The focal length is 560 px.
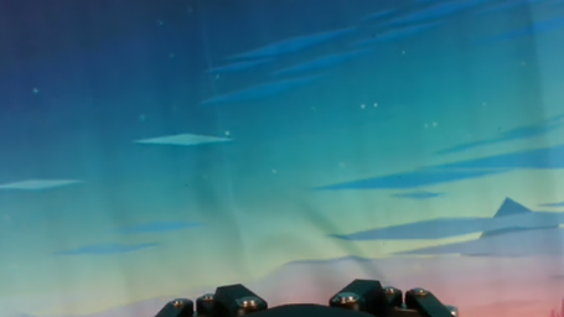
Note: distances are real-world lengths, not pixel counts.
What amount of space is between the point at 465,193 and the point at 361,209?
0.071m

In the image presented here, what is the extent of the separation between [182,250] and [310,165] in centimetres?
10.0

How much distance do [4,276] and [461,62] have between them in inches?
12.77

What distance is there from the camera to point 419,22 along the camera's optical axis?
359 mm

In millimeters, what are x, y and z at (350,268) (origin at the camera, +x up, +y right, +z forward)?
(-73, 46, 374)

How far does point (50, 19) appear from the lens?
35.0 cm

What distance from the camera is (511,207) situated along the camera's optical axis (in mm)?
375

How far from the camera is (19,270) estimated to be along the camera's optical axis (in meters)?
0.365

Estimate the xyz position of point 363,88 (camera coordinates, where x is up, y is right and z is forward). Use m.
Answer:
(0.046, 0.054, 0.363)

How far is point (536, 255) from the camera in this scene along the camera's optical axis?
1.242ft

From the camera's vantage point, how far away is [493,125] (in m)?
0.368

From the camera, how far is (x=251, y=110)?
361 mm

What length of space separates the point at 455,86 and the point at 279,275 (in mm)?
171

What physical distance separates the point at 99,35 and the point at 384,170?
201 mm

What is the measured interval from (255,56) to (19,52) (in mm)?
145

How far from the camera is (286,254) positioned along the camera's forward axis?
1.219 ft

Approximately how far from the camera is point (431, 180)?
1.217 ft

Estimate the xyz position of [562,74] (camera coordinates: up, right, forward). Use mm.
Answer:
(56, 186, 366)
